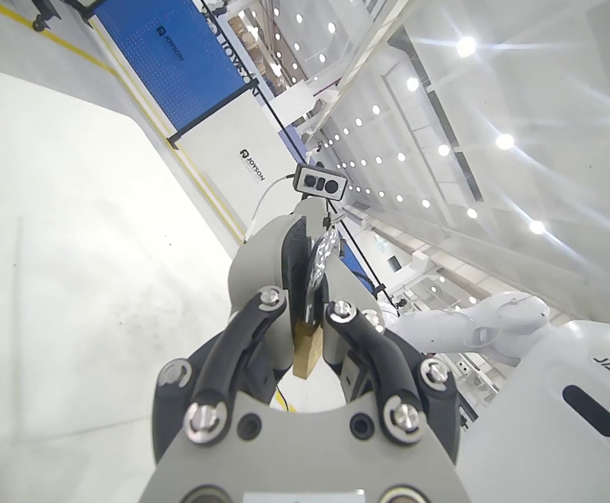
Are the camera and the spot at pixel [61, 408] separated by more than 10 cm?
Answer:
Yes.
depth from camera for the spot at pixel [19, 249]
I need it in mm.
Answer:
228 mm.
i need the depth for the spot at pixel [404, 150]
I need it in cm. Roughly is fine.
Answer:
906 cm.
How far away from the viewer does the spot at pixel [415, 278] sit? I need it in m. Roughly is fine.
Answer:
8.80 m.
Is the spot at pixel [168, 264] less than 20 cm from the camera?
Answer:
No.
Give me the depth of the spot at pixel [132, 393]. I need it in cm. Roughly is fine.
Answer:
26 cm.
